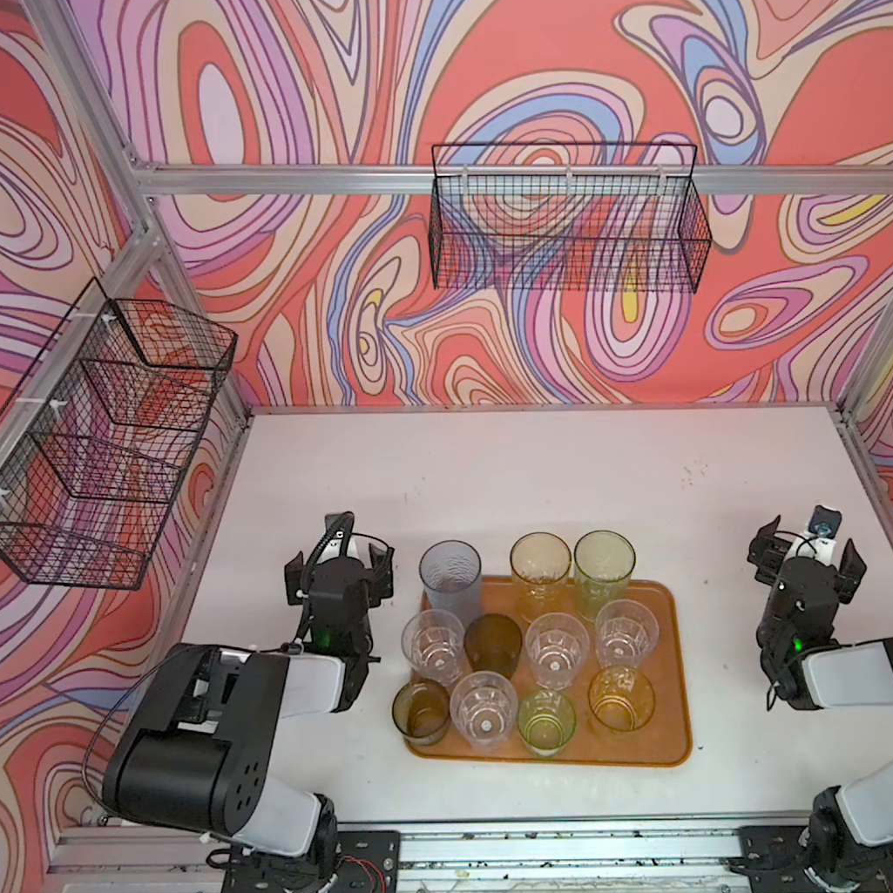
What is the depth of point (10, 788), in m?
0.701
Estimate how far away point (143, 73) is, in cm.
81.9
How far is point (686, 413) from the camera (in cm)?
121.5
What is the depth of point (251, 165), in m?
0.907
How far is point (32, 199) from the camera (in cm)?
74.3
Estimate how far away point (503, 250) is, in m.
1.031
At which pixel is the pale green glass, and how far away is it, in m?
(548, 722), 0.855 m
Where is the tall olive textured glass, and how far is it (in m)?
(493, 641), 0.853 m
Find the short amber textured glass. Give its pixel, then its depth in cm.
(421, 708), 85.5 cm
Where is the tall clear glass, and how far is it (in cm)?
(558, 648), 91.4 cm
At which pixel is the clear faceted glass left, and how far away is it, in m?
(432, 645), 0.913 m
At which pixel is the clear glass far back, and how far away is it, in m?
(626, 632), 0.916 m
